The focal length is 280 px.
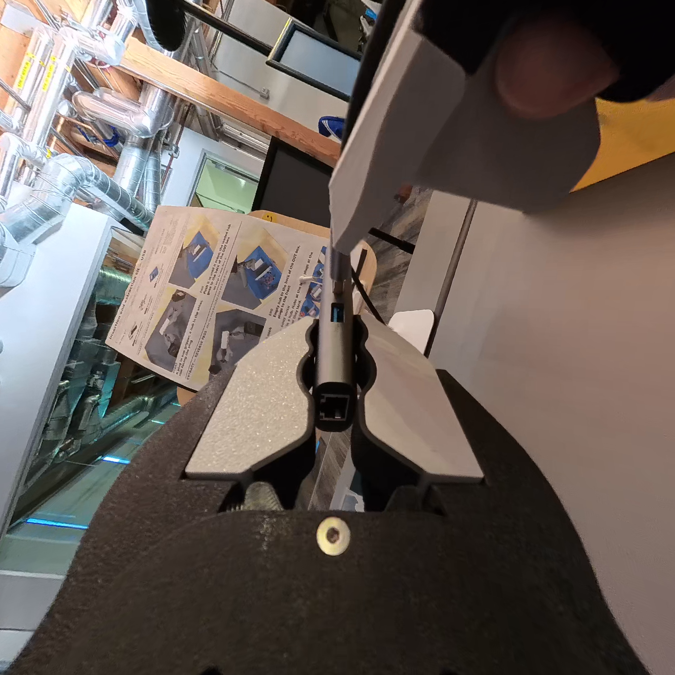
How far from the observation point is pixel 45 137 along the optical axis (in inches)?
79.54

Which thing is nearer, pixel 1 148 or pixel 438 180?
pixel 438 180

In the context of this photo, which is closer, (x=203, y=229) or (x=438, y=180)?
(x=438, y=180)

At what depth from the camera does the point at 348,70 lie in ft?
2.594

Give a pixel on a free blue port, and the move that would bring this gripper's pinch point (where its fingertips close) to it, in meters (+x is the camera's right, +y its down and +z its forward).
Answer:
[336, 314], offset (0.001, -0.001, -0.031)

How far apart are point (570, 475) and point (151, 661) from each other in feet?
0.900

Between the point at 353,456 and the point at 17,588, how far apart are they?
3.669m

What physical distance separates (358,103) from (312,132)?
10.447ft

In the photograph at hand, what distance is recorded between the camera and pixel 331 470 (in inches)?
103.61

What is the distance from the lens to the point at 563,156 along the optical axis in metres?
0.071

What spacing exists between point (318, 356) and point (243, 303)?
365mm

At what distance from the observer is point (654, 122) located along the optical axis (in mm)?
196

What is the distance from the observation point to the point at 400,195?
9.674 feet

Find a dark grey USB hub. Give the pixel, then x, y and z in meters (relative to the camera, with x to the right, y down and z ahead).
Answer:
[334,365], at (-0.001, 0.009, 0.093)

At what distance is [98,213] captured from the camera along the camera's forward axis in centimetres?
227.4

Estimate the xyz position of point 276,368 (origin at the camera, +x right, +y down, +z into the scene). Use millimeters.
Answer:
(-20, 10, 93)

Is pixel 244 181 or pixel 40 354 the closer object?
pixel 40 354

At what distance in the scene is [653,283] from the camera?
0.667 feet

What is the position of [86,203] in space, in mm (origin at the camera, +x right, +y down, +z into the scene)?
(-2402, -1284, 2712)

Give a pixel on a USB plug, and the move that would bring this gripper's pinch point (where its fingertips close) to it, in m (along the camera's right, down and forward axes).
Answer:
[338, 270], offset (0.001, -0.020, -0.022)
